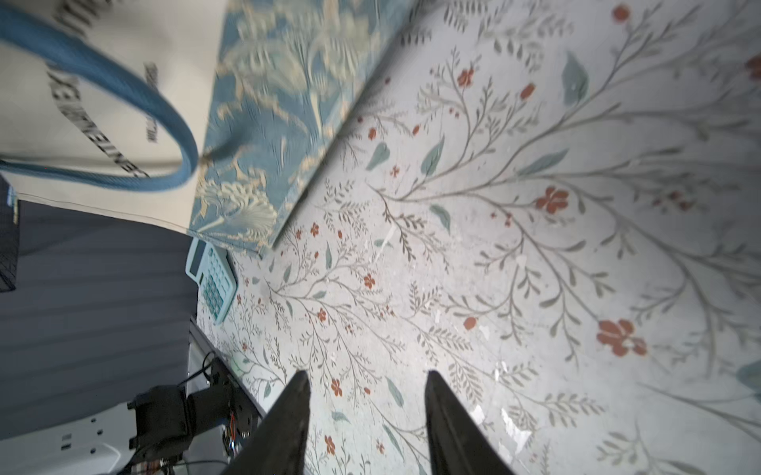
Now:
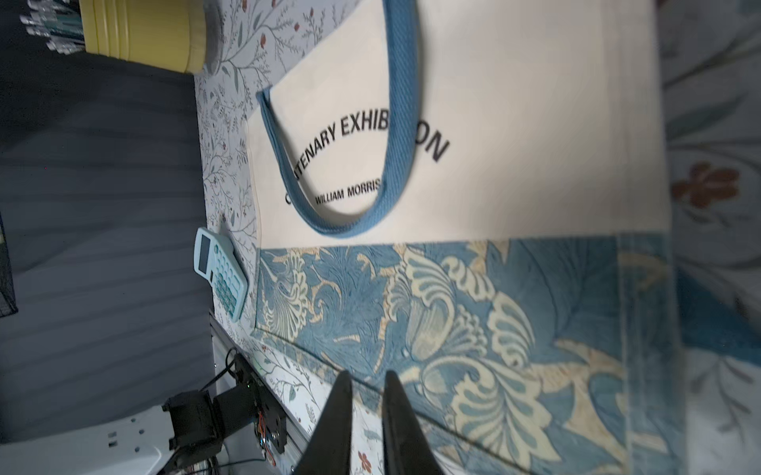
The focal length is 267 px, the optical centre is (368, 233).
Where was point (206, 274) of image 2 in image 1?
[196, 277]
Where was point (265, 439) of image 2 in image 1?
[234, 443]
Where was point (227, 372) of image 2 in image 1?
[202, 374]
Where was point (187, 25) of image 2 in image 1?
hidden
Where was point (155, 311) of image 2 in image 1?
[138, 311]
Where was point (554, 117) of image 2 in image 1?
[475, 156]
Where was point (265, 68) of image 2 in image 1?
hidden
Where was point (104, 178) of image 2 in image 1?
hidden
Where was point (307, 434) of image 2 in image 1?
hidden
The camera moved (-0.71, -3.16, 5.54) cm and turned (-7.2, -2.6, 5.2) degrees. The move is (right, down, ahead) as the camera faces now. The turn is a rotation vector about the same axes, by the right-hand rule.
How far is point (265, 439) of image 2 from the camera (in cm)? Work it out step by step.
In image 1: (234, 443)
Lens distortion: small, but non-square pixels can throw off triangulation
Depth ≈ 45.0 cm
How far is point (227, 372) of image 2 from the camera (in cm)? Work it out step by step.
In image 1: (202, 374)
Lens distortion: small, but non-square pixels can throw off triangulation
Depth ≈ 52.2 cm
